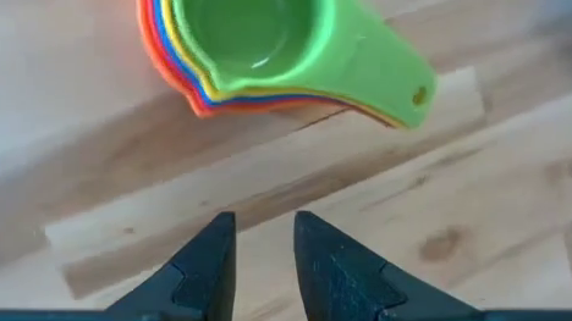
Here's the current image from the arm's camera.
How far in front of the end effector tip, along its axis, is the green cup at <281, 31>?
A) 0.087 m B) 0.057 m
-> A)
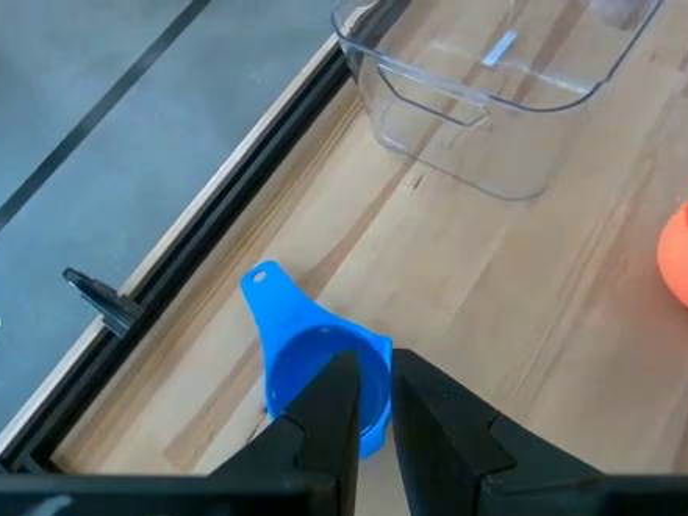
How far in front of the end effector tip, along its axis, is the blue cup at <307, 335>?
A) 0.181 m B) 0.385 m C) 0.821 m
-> A)
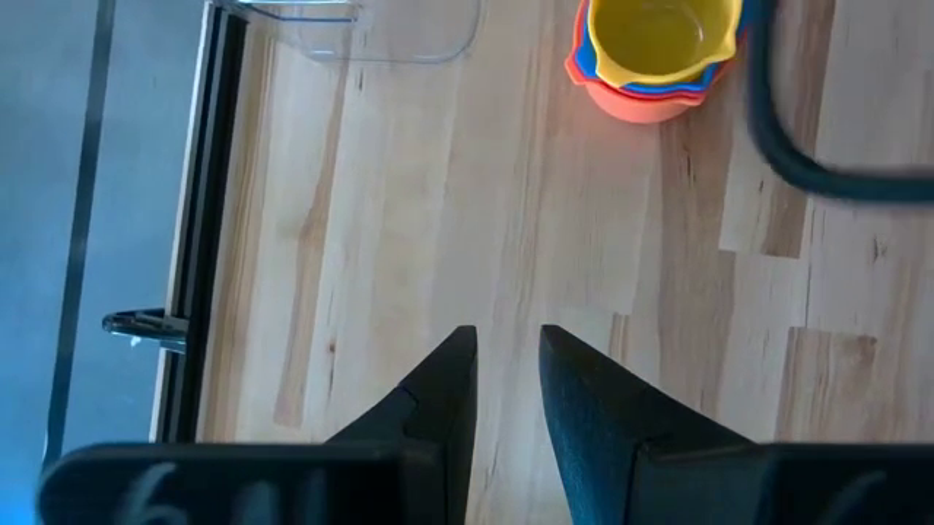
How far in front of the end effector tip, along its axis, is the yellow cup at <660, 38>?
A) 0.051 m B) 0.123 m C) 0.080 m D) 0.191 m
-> D)
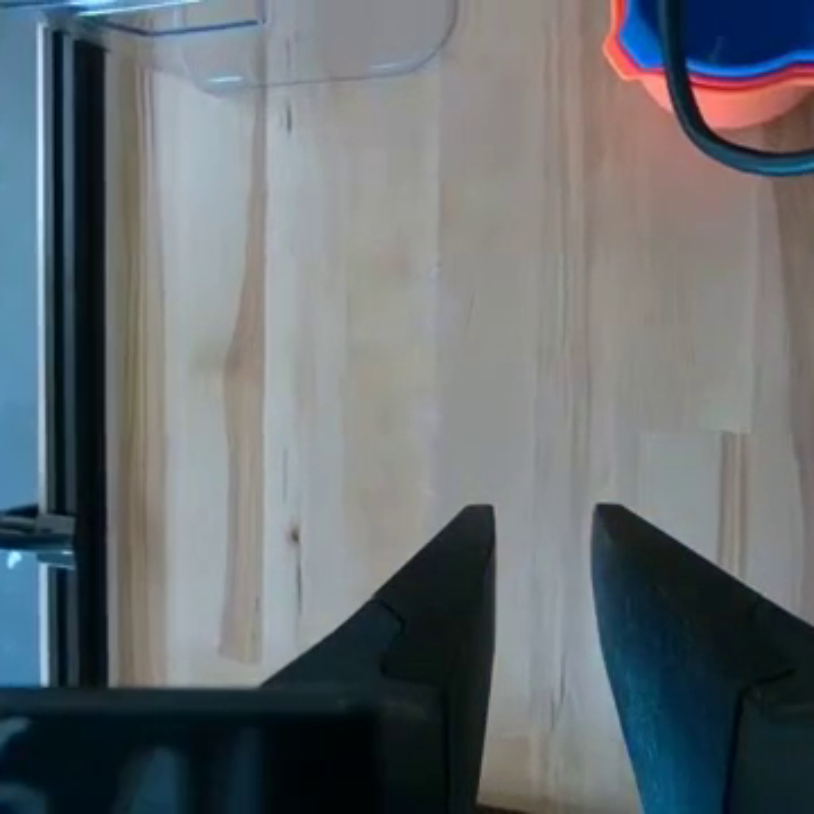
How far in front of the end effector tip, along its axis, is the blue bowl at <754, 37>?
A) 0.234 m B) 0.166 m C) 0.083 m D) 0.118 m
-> B)
